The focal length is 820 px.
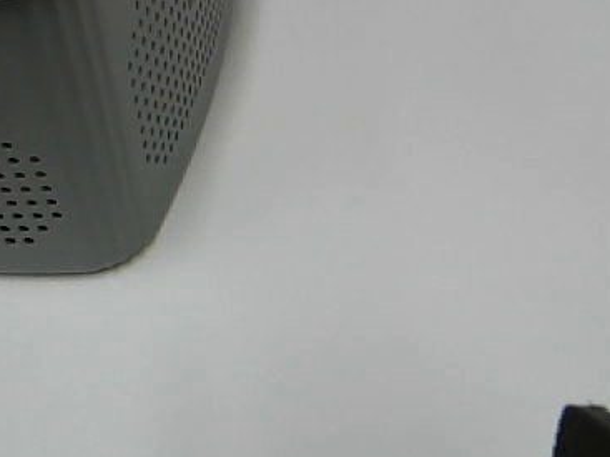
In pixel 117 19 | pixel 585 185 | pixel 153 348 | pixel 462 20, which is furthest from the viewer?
pixel 462 20

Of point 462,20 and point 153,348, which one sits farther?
point 462,20

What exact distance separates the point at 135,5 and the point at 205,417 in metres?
0.201

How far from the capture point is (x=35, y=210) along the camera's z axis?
40.6 cm

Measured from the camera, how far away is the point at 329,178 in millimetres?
507

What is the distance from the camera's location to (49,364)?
1.376 ft

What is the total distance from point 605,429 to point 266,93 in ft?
1.548

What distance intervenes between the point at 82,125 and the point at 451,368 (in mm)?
215

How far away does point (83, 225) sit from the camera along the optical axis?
0.420 meters

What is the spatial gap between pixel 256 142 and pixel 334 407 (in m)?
0.199

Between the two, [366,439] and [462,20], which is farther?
[462,20]

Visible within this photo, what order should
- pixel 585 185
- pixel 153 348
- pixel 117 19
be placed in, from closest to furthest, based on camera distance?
pixel 117 19
pixel 153 348
pixel 585 185

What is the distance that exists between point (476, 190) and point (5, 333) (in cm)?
28.2

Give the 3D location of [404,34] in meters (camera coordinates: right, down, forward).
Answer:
(0.071, -0.139, 0.603)

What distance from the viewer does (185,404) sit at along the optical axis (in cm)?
40.3

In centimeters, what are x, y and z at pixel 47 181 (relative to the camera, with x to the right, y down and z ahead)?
(-12.5, -2.3, 39.1)

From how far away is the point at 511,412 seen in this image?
39.9 cm

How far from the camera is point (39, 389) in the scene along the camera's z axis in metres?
0.410

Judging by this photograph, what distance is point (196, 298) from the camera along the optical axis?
447 mm

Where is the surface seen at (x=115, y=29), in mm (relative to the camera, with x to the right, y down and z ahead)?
(-85, -89, 364)

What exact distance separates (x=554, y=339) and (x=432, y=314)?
0.196 feet

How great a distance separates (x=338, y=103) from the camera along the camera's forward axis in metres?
0.553

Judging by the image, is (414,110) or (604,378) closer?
(604,378)
